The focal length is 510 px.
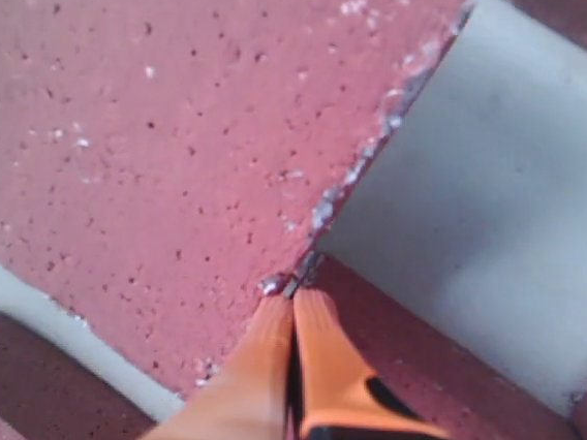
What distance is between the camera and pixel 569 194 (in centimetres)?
19.1

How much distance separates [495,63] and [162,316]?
148 millimetres

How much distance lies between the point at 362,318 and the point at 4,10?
0.468 feet

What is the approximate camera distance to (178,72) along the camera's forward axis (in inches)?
4.94

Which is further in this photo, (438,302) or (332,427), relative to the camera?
(438,302)

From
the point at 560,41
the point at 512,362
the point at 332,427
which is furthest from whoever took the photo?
the point at 512,362

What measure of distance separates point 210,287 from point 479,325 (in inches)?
4.79

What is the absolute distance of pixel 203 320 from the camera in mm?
139

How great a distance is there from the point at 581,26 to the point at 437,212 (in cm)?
8.0

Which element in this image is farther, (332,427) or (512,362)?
(512,362)

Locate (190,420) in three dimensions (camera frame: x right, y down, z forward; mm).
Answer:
(-13, 26, 69)

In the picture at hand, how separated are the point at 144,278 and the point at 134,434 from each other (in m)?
0.131

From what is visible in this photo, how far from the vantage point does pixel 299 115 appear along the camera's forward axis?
0.117m

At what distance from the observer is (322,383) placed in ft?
0.262

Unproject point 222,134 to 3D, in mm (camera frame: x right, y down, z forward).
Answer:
(-18, -21, 126)

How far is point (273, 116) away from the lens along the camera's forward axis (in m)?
0.120

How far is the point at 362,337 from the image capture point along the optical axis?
167mm

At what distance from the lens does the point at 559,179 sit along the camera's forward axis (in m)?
0.191

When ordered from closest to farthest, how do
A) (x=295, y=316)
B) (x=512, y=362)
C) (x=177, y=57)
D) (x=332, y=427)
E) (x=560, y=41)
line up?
(x=332, y=427) < (x=295, y=316) < (x=177, y=57) < (x=560, y=41) < (x=512, y=362)

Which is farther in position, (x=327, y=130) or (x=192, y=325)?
(x=192, y=325)

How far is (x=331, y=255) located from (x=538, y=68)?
0.352ft

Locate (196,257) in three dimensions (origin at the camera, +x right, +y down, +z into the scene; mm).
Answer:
(-26, 10, 136)

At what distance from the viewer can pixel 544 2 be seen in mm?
161
